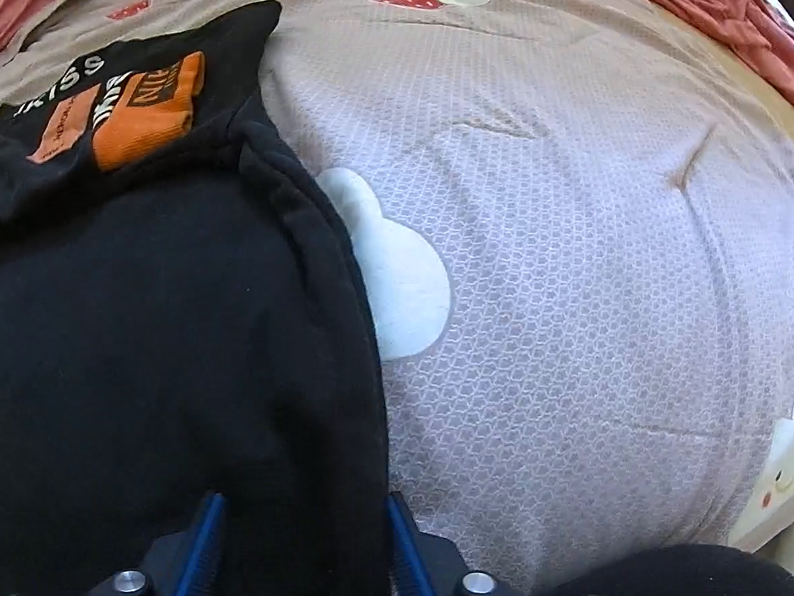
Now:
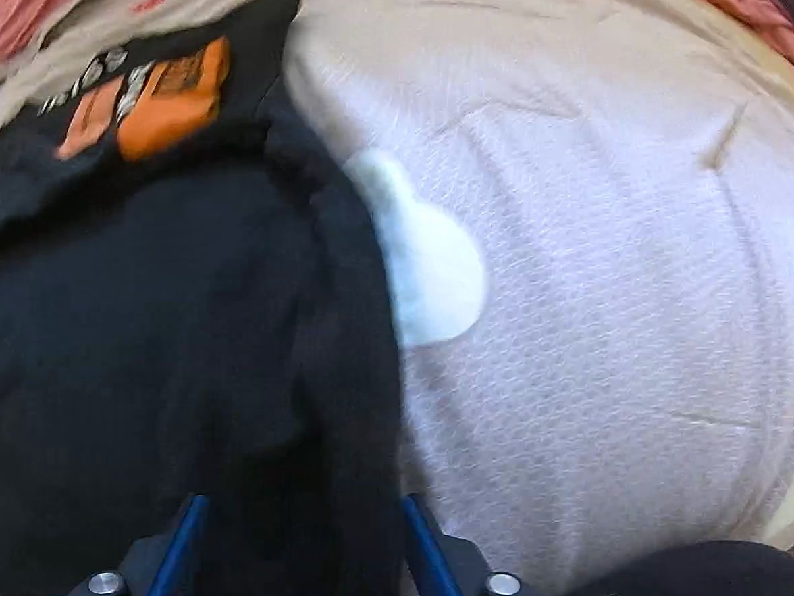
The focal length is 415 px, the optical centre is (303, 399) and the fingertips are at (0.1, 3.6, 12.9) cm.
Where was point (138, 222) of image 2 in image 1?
[110, 233]
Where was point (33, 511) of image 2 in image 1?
[5, 517]
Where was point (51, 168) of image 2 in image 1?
[25, 173]
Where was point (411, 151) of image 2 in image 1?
[379, 169]
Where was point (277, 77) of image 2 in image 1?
[252, 91]
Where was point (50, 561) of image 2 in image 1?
[22, 567]
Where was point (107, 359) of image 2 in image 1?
[80, 370]
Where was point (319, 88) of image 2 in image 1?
[292, 103]
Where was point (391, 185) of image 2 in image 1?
[359, 202]
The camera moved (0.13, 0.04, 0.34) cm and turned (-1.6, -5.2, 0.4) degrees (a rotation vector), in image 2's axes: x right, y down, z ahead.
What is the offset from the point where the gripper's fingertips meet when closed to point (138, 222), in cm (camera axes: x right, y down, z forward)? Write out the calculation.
Match in image 1: (110, 233)
Lens distortion: too large to triangulate
Estimated depth ≈ 16.8 cm
Right of the camera ≈ -7.7 cm
Down from the camera ≈ -8.2 cm
Offset = (right, down, depth) - fingertips = (-7.7, -8.2, 16.8) - (0.1, 3.6, 12.9) = (-7.8, -11.8, 3.9) cm
Between the fingers? no
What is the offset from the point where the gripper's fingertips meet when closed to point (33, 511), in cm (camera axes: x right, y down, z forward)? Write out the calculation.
Match in image 1: (5, 517)
Lens distortion: too large to triangulate
Estimated depth ≈ 14.4 cm
Right of the camera ≈ -11.5 cm
Down from the camera ≈ 4.7 cm
Offset = (right, down, depth) - fingertips = (-11.5, 4.7, 14.4) - (0.1, 3.6, 12.9) = (-11.6, 1.1, 1.5) cm
Between the fingers? no
